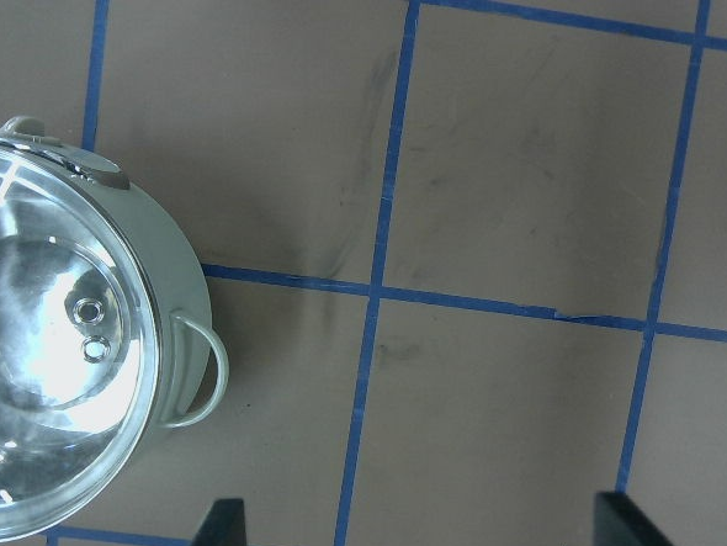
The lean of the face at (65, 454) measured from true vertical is 43 degrees.
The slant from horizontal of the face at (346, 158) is 0 degrees.
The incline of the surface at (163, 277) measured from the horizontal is 86 degrees.
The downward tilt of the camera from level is 86 degrees.
